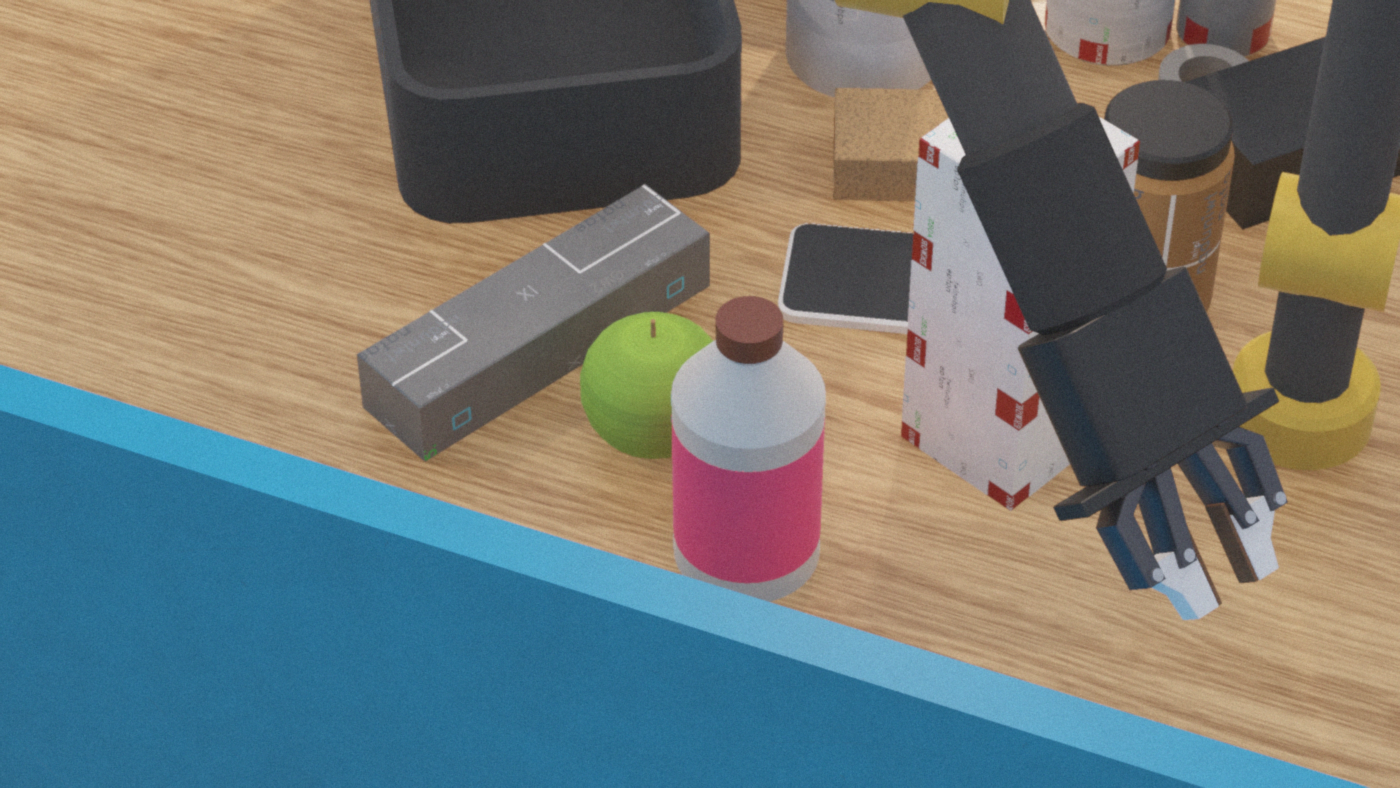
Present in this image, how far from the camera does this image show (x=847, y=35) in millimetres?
1669

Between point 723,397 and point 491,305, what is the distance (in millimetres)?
203

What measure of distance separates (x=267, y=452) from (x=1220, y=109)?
0.60 meters

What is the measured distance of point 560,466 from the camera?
1508 mm

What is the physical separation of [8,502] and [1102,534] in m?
0.41

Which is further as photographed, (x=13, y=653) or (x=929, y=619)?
(x=929, y=619)

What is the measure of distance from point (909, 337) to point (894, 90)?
9.22 inches

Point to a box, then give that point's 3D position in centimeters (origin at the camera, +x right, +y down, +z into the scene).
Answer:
(531, 321), at (-8.3, -3.6, 152.3)

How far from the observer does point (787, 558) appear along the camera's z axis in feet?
4.69

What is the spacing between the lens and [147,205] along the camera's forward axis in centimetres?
164.2

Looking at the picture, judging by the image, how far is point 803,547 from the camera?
56.46 inches

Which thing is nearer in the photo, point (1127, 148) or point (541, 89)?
point (1127, 148)

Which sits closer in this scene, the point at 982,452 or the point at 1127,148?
the point at 1127,148

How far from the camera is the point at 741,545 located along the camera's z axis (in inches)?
55.75

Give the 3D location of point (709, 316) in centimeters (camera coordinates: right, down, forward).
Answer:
(0.5, -4.0, 158.1)

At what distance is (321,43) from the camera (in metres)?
1.74

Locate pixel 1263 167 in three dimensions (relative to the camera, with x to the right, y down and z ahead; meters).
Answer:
(0.291, -0.117, 1.598)

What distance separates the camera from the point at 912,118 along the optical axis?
64.75 inches
